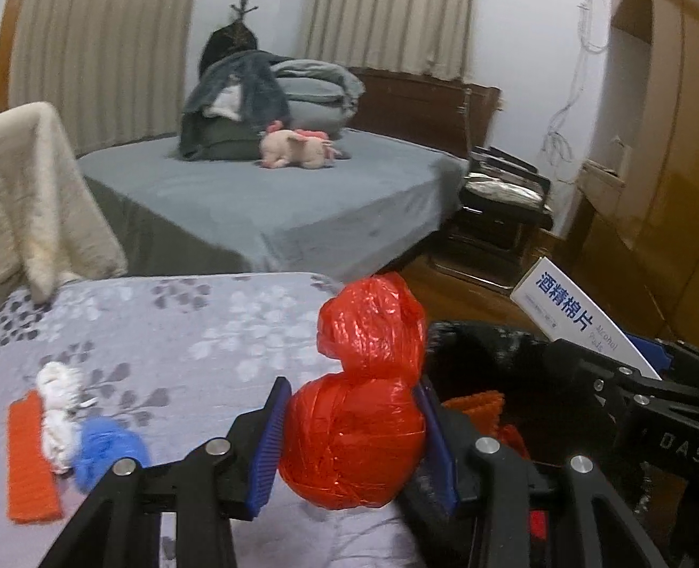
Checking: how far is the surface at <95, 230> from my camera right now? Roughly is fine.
19in
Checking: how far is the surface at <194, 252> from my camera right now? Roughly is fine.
29in
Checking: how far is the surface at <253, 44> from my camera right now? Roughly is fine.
88in
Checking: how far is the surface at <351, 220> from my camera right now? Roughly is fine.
39in
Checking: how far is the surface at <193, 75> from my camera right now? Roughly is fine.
84in
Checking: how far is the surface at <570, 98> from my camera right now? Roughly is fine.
64in
